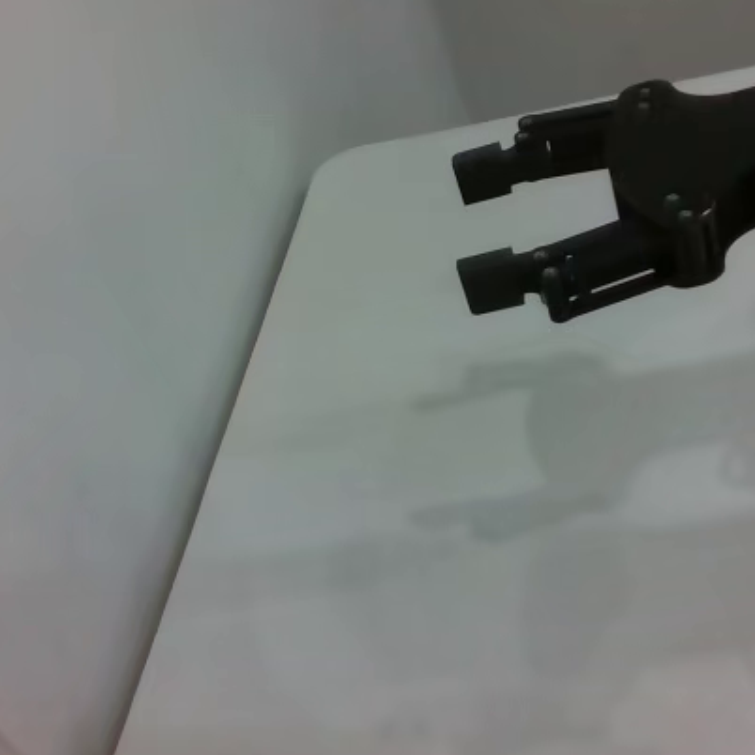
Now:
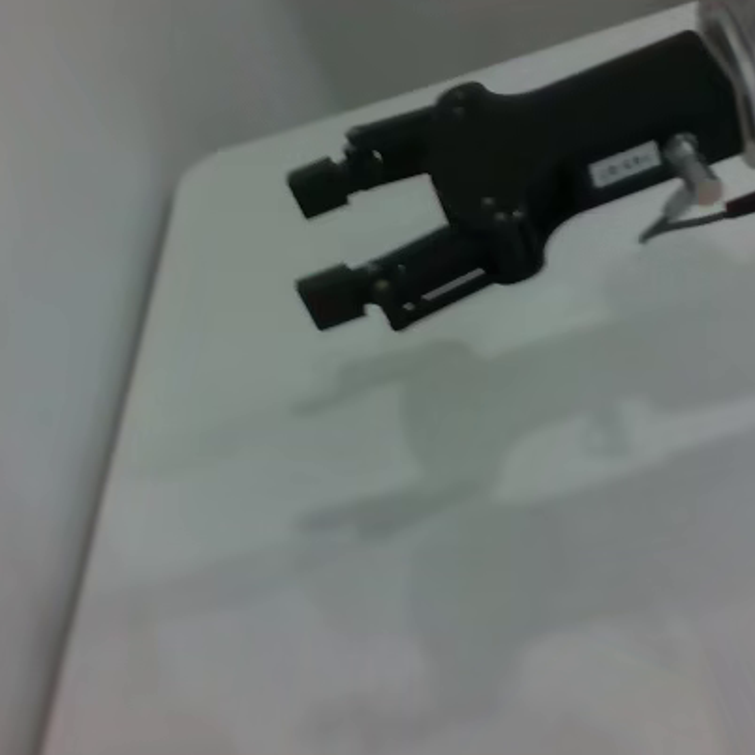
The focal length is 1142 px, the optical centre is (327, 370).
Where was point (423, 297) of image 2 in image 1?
[591, 292]
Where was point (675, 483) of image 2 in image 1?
out of view
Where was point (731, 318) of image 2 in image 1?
out of view
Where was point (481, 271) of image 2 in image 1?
[653, 272]
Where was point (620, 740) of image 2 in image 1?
out of view
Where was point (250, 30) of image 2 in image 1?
[397, 35]
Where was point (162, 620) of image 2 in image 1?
[258, 597]
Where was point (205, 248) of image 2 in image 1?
[335, 238]
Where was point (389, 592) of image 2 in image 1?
[498, 599]
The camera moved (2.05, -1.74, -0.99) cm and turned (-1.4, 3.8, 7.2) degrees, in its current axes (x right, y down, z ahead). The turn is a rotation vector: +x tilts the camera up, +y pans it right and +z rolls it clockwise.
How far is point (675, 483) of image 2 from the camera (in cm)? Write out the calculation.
In image 1: out of view, so can't triangulate
Estimated depth: about 42.7 cm
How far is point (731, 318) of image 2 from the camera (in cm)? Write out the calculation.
In image 1: out of view, so can't triangulate
Estimated depth: about 47.1 cm
